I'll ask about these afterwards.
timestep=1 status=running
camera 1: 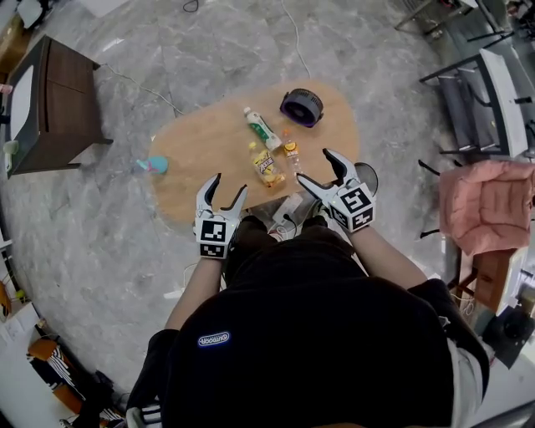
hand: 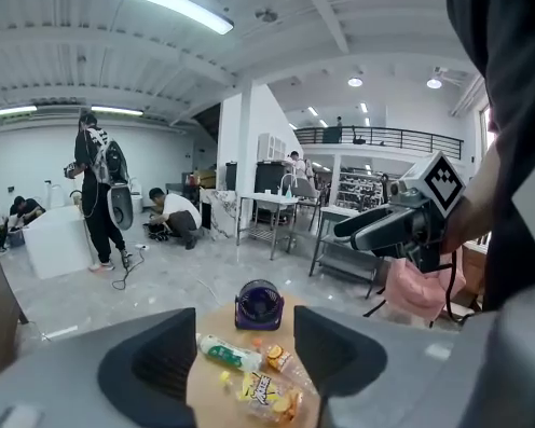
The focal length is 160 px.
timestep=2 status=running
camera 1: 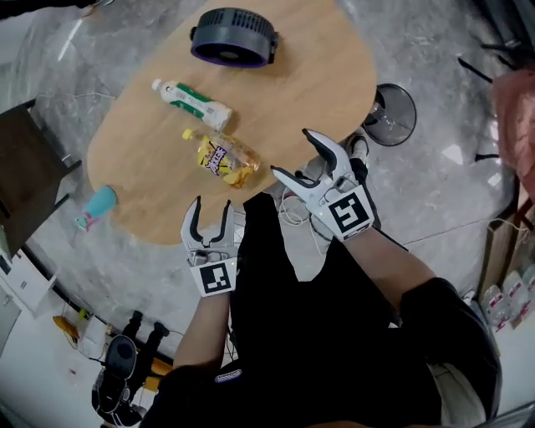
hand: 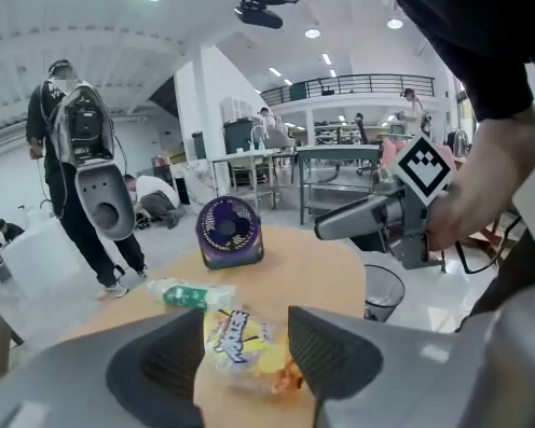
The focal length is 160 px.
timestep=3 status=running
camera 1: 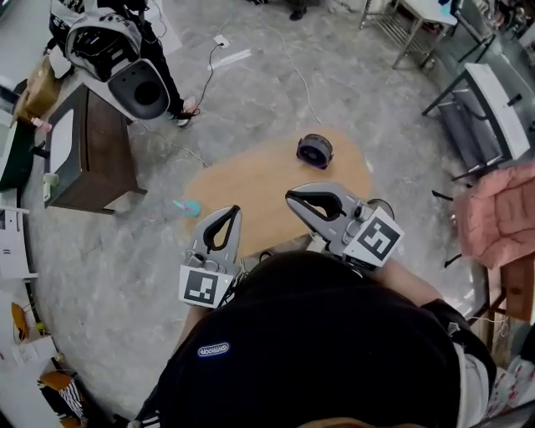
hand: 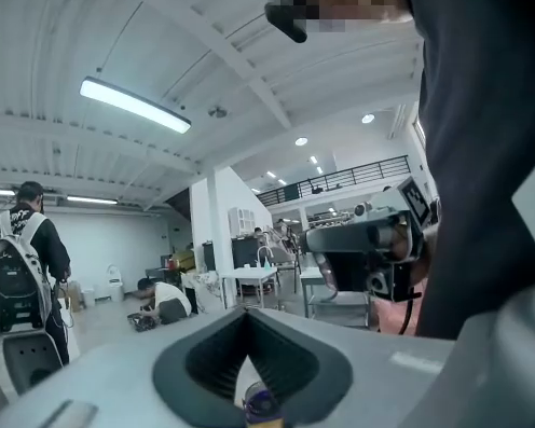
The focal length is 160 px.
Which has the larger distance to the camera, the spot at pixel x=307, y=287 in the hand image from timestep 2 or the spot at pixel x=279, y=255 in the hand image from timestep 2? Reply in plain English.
Looking at the spot at pixel x=307, y=287 in the hand image from timestep 2 and the spot at pixel x=279, y=255 in the hand image from timestep 2, the one further back is the spot at pixel x=279, y=255 in the hand image from timestep 2.
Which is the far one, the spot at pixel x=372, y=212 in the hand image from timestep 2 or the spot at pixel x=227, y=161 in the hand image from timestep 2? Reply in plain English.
Of the spot at pixel x=372, y=212 in the hand image from timestep 2 and the spot at pixel x=227, y=161 in the hand image from timestep 2, the more distant from the viewpoint is the spot at pixel x=227, y=161 in the hand image from timestep 2.
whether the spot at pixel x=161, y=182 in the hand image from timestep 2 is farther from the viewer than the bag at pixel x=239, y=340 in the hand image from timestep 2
yes
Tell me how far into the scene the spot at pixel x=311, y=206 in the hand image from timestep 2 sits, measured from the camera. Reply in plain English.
In camera coordinates, the spot at pixel x=311, y=206 in the hand image from timestep 2 has a depth of 176 cm.
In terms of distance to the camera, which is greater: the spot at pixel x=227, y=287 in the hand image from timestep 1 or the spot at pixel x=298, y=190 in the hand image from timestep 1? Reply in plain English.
Of the spot at pixel x=227, y=287 in the hand image from timestep 1 and the spot at pixel x=298, y=190 in the hand image from timestep 1, the one farther from the camera is the spot at pixel x=298, y=190 in the hand image from timestep 1.
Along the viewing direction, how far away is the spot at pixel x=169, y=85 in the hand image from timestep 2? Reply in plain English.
Looking through the camera, the spot at pixel x=169, y=85 in the hand image from timestep 2 is about 279 cm away.
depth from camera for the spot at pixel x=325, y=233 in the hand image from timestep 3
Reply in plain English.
The distance between the lens and the spot at pixel x=325, y=233 in the hand image from timestep 3 is 17 cm.
